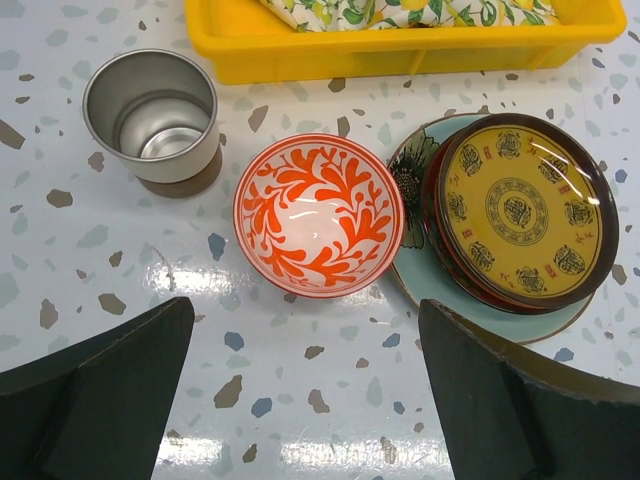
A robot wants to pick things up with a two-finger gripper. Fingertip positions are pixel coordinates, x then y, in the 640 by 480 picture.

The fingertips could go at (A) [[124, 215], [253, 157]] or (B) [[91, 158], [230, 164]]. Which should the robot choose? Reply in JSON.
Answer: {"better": "B", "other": "slips"}

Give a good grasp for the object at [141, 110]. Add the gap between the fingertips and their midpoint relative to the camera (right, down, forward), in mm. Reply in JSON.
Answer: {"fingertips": [[96, 154], [225, 105]], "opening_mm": 90, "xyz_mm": [-110, -77, 261]}

